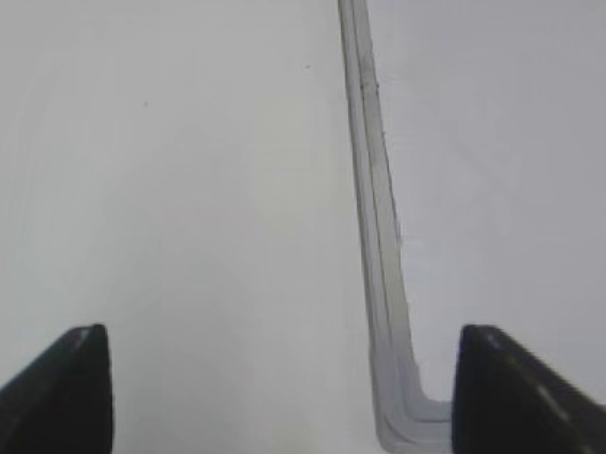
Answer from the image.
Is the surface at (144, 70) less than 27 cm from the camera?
No.

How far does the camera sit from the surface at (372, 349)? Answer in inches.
Approx. 14.9 in.

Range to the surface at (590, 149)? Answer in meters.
Approx. 0.456 m.

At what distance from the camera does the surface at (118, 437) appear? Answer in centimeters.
Approx. 35.3 cm.

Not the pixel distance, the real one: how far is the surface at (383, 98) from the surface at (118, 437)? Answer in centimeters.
Approx. 27.4 cm.

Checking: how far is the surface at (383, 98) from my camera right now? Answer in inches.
Approx. 19.1 in.

